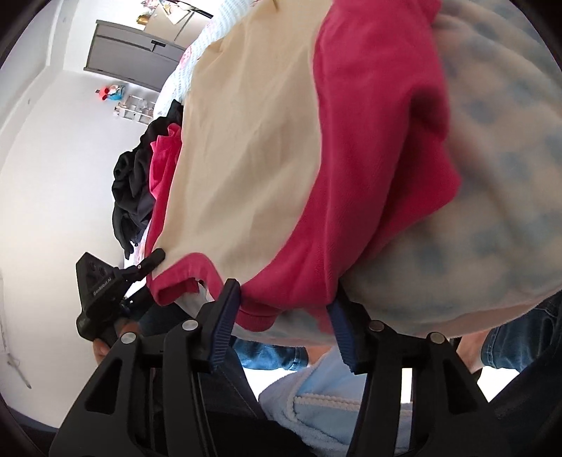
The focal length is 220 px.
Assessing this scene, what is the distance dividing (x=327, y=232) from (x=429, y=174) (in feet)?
0.168

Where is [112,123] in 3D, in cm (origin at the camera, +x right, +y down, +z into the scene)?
(-216.8, -135.0, 193.0)

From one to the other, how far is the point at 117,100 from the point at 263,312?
10.984 feet

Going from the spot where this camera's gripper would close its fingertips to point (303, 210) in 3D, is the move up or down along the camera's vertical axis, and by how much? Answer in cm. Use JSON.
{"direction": "up", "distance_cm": 4.6}

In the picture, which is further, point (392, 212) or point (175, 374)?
point (392, 212)

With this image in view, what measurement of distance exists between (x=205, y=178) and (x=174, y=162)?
0.192 metres

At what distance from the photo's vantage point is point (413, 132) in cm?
7.1

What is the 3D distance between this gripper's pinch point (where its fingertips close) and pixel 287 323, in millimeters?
29

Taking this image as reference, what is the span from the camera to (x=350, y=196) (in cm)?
7.8

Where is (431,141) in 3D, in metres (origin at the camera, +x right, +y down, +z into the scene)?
(0.063, -0.035, 0.068)

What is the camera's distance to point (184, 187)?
0.863 ft

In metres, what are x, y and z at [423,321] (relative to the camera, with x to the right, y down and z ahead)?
(0.072, 0.047, 0.084)

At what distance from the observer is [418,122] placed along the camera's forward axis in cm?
6.8

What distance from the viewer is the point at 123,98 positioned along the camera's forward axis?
1979mm

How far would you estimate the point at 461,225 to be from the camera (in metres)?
0.066

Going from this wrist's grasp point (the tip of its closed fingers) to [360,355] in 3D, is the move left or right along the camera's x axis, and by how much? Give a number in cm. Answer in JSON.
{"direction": "right", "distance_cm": 2.7}

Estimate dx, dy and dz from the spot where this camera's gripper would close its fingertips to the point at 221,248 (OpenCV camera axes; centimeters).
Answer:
(-5.0, -1.9, 4.7)

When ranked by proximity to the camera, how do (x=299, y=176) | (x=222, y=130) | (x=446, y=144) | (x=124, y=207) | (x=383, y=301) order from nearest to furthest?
(x=446, y=144), (x=383, y=301), (x=299, y=176), (x=222, y=130), (x=124, y=207)

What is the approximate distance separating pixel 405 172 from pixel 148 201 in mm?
452

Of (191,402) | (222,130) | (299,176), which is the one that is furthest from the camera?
(222,130)

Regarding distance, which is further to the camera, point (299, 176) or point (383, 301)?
point (299, 176)

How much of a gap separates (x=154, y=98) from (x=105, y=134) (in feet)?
2.883

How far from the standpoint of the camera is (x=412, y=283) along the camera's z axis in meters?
0.083

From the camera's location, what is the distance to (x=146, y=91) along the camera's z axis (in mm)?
2188

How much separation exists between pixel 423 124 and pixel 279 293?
0.105 metres

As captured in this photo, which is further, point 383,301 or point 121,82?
point 121,82

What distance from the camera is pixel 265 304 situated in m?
0.120
